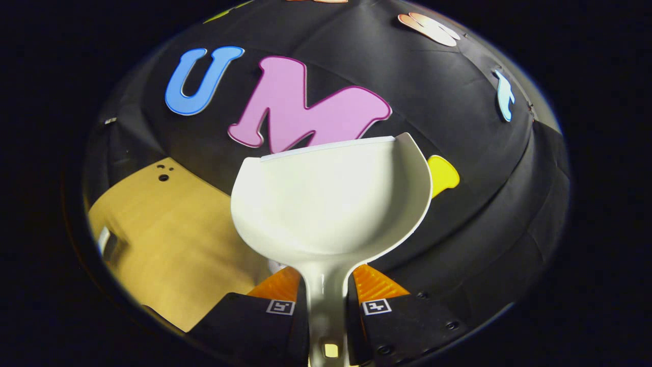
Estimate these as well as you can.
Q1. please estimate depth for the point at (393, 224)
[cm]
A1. 13.6 cm

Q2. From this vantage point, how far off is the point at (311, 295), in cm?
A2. 8.3 cm

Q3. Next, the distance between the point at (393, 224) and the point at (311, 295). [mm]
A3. 97 mm

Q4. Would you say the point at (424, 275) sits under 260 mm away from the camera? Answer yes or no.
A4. no

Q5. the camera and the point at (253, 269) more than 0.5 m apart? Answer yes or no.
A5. no

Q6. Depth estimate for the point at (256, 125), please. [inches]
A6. 13.9 in

